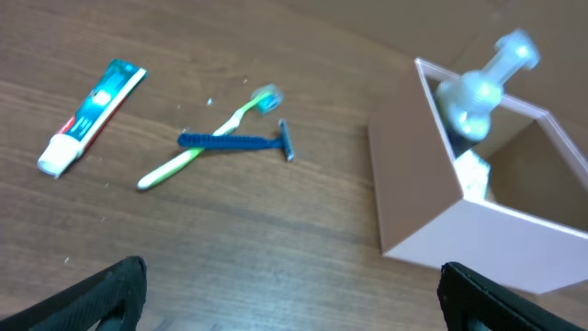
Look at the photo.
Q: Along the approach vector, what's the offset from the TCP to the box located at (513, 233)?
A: Looks like 0.107 meters.
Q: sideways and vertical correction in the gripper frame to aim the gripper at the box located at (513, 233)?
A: Go 0.164 meters right and 0.071 meters down.
